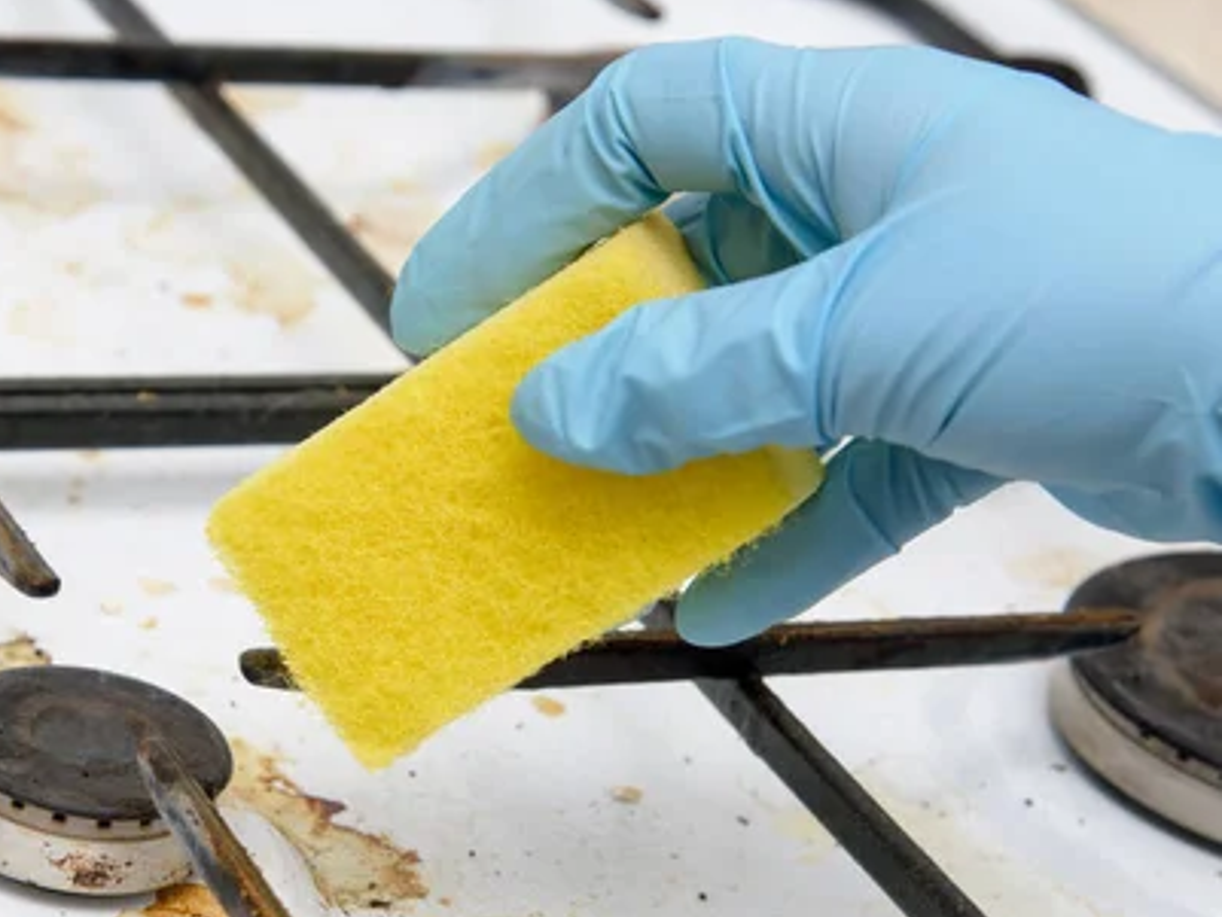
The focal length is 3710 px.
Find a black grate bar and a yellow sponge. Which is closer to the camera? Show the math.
Black grate bar: pixel (806, 647), depth ≈ 67.5 cm
Yellow sponge: pixel (476, 522), depth ≈ 59.5 cm
Compare the depths: 59.5 < 67.5
Closer: yellow sponge
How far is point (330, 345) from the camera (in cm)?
78.3
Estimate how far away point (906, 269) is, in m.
0.593
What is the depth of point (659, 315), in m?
0.595
